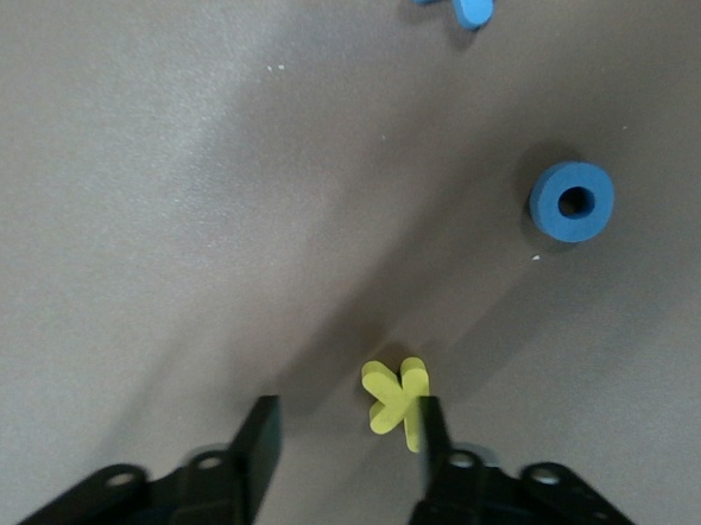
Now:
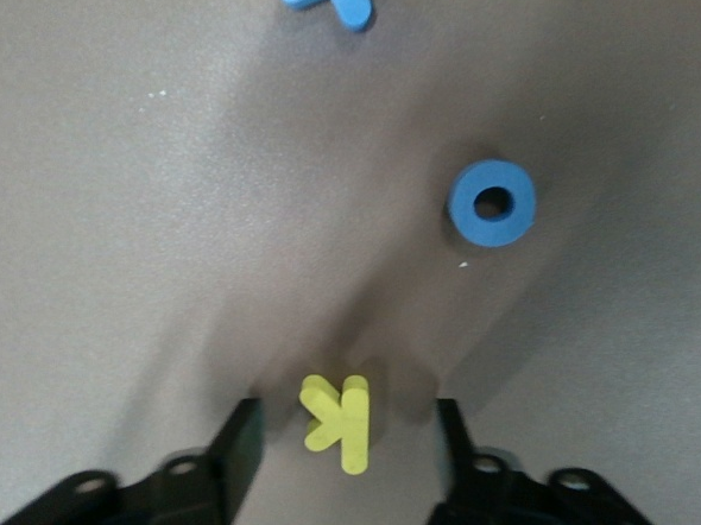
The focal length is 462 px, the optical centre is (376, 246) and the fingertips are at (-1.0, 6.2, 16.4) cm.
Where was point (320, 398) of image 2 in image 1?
[381, 382]
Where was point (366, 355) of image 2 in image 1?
[423, 339]
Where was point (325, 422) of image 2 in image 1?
[388, 405]
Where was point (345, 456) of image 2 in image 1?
[409, 436]
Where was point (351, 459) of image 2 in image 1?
[415, 438]
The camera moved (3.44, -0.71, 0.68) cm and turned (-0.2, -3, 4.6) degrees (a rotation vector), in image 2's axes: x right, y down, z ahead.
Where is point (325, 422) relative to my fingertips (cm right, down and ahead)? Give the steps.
In image 1: (388, 405)
Lens distortion: small
Without the rotation = (388, 405) rotated by (0.2, 3, -4.6) degrees = (425, 401)
Parallax in x = 425 - 325 = 100 px
Pixels from centre = 425 - 376 = 49 px
Depth = (focal length * move right - pixels from centre * move ahead) / parallax = (462 * 3.44 - 49 * 0.68) / 100 = (1589.28 - 33.32) / 100 = 1555.96 / 100 = 15.6 cm
Right of the camera = (x - centre x) * depth / focal length = (325 - 376) * 15.6 / 462 = -1.7 cm
Down from the camera = (y - centre y) * depth / focal length = (422 - 246) * 15.6 / 462 = 5.9 cm
Offset = (right, down, depth) - fingertips = (-1.7, 5.9, 15.6) - (-1.0, 6.2, 16.4) = (-0.7, -0.3, -0.8) cm
Would the fingertips close on that exact spot? yes
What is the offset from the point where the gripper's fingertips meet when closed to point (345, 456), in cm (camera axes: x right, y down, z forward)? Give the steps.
In image 1: (409, 436)
Lens distortion: small
Without the rotation = (409, 436) rotated by (0.2, 3, -4.6) degrees = (449, 431)
Parallax in x = 449 - 345 = 104 px
Pixels from centre = 449 - 376 = 73 px
Depth = (focal length * move right - pixels from centre * move ahead) / parallax = (462 * 3.44 - 73 * 0.68) / 104 = (1589.28 - 49.64) / 104 = 1539.64 / 104 = 14.8 cm
Right of the camera = (x - centre x) * depth / focal length = (345 - 376) * 14.8 / 462 = -1.0 cm
Down from the camera = (y - centre y) * depth / focal length = (456 - 246) * 14.8 / 462 = 6.7 cm
Offset = (right, down, depth) - fingertips = (-1.0, 6.7, 14.8) - (-1.0, 6.2, 16.4) = (0.0, 0.5, -1.6) cm
Would the fingertips close on that exact spot? yes
